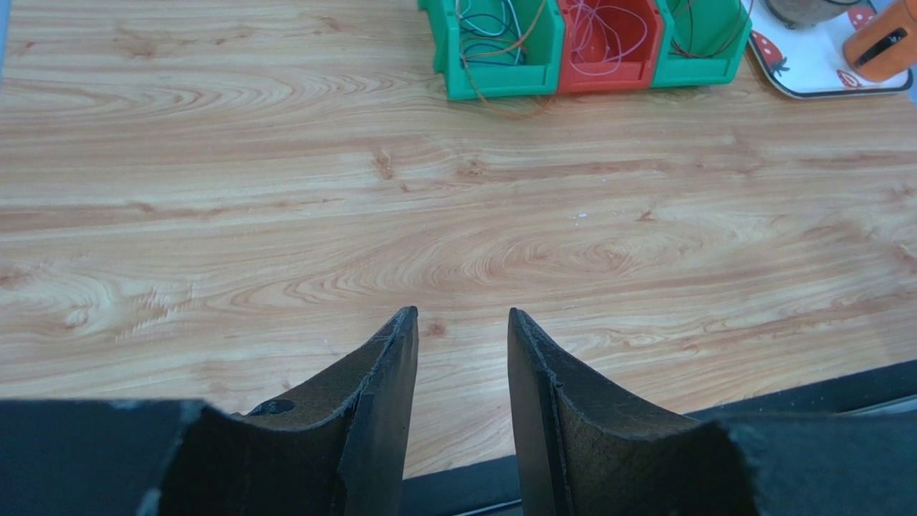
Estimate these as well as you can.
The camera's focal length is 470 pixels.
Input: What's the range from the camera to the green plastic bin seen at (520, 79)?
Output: 0.482 m
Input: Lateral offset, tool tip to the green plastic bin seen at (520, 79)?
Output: right 0.055 m
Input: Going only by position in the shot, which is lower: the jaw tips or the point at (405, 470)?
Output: the point at (405, 470)
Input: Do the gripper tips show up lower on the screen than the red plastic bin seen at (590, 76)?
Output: yes
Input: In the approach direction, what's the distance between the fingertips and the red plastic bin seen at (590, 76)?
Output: 0.399 m
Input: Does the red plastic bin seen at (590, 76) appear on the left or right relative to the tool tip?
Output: right
